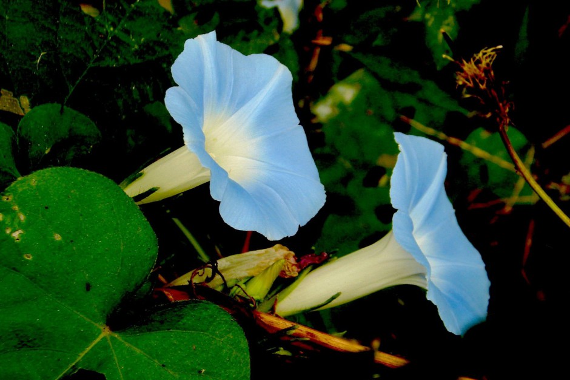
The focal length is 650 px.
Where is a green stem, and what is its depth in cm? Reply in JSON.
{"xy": [192, 240], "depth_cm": 15.9}
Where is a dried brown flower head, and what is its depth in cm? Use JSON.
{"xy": [484, 85], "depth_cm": 16.5}
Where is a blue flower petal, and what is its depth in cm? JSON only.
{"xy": [245, 137], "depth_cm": 14.8}
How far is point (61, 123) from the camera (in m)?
0.136
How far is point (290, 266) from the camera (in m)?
0.142
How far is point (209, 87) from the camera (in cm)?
13.5
